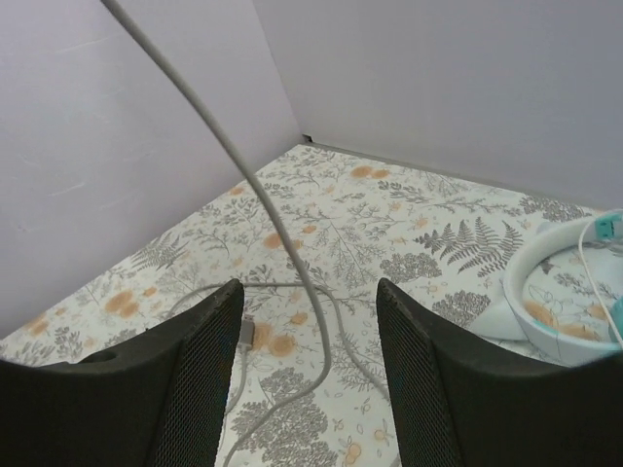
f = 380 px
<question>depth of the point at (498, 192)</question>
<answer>approx. 512 millimetres</answer>
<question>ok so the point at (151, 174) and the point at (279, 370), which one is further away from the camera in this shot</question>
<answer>the point at (151, 174)</answer>
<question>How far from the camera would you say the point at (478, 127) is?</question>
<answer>approx. 534 millimetres</answer>
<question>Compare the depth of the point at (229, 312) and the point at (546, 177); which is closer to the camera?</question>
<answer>the point at (229, 312)</answer>
